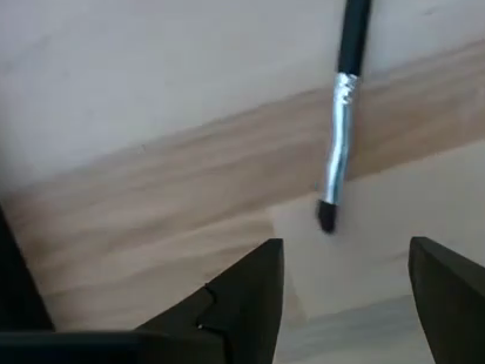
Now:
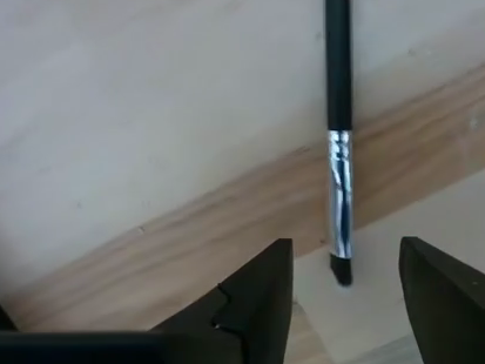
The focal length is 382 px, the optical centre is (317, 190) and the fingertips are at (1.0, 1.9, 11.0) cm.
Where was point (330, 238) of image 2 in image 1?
[320, 184]
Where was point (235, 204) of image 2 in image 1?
[237, 136]
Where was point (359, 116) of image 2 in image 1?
[369, 68]
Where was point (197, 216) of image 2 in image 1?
[199, 143]
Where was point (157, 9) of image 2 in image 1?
out of view
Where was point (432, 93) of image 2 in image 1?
[445, 55]
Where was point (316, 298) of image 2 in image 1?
[298, 244]
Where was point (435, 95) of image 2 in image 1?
[447, 58]
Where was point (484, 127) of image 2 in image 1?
out of view
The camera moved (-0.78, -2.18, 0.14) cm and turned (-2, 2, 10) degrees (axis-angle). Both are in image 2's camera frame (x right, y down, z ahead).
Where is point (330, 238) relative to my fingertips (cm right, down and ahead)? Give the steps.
Same point in image 1: (320, 184)
Lens distortion: small
Corrected for the turn = (320, 184) rotated by (2, -2, -10) degrees = (304, 171)
Parallax in y = 171 - 238 = -67 px
Pixels from centre = 171 - 190 = -19 px
Depth = (focal length * move down - pixels from centre * move ahead) / parallax = (382 * (-2.18) - (-19) * 0.14) / (-67) = (-832.76 - (-2.66)) / (-67) = -830.1 / (-67) = 12.4 cm
Right of the camera = (x - centre x) * depth / focal length = (330 - 317) * 12.4 / 382 = 0.4 cm
Down from the camera = (y - centre y) * depth / focal length = (238 - 190) * 12.4 / 382 = 1.6 cm
From the fingertips = (right, down, depth) - fingertips = (0.4, 1.6, 12.4) - (1.0, 1.9, 11.0) = (-0.6, -0.3, 1.4) cm
Between the fingers? maybe
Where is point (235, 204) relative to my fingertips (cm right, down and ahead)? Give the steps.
Same point in image 1: (237, 136)
Lens distortion: small
Corrected for the turn = (237, 136) rotated by (2, -2, -10) degrees = (213, 138)
Parallax in y = 138 - 204 = -66 px
Pixels from centre = 138 - 190 = -52 px
Depth = (focal length * move down - pixels from centre * move ahead) / parallax = (382 * (-2.18) - (-52) * 0.14) / (-66) = (-832.76 - (-7.28)) / (-66) = -825.48 / (-66) = 12.5 cm
Right of the camera = (x - centre x) * depth / focal length = (235 - 317) * 12.5 / 382 = -2.7 cm
Down from the camera = (y - centre y) * depth / focal length = (204 - 190) * 12.5 / 382 = 0.5 cm
From the fingertips = (right, down, depth) - fingertips = (-2.7, 0.5, 12.5) - (1.0, 1.9, 11.0) = (-3.7, -1.4, 1.5) cm
Between the fingers? no
